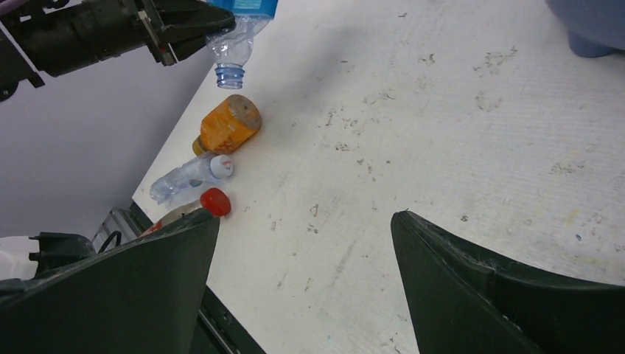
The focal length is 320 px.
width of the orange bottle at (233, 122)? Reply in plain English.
Probably around 0.064 m.
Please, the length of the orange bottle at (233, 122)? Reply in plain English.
Looks like 0.121 m.
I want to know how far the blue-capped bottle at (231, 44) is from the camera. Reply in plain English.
It's 0.363 m away.
